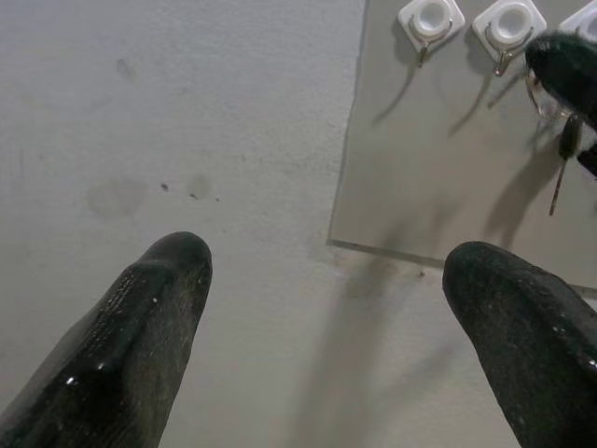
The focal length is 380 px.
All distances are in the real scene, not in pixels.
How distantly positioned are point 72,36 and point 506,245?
0.46 meters

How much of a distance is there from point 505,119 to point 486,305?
284 millimetres

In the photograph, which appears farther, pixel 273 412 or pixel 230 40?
pixel 273 412

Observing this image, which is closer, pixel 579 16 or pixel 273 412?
pixel 579 16

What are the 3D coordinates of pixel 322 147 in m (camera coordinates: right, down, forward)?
(0.018, -0.074, 0.350)

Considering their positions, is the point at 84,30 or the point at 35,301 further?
the point at 35,301

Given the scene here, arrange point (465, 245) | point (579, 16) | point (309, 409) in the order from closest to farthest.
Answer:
point (465, 245) < point (579, 16) < point (309, 409)

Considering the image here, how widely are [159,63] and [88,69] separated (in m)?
0.08

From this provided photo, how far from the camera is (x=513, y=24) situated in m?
0.29

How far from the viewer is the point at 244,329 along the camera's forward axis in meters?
0.41

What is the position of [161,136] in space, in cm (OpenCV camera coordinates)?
(-14.2, -9.1, 37.8)

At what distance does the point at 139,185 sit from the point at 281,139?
0.527ft

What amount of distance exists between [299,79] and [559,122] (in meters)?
0.22

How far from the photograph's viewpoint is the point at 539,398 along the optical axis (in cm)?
6.7

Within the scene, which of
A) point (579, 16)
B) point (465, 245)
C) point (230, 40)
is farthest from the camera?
point (230, 40)

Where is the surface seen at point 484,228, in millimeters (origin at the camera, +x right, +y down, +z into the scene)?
(163, 1, 338)

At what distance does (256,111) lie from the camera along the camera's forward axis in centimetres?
35.5

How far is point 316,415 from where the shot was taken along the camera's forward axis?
420 mm

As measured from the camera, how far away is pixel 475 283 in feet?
0.29

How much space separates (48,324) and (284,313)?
30.3cm

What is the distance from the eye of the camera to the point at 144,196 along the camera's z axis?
397 millimetres

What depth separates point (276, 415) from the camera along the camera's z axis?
0.43 metres

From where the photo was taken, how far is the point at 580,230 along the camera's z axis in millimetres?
322
